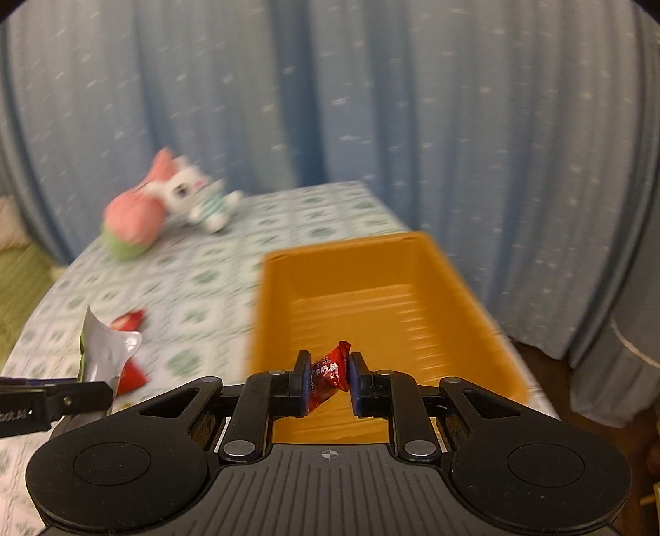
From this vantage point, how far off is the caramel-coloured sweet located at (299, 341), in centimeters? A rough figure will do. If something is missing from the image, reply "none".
none

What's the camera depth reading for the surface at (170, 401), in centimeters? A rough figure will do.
8 centimetres

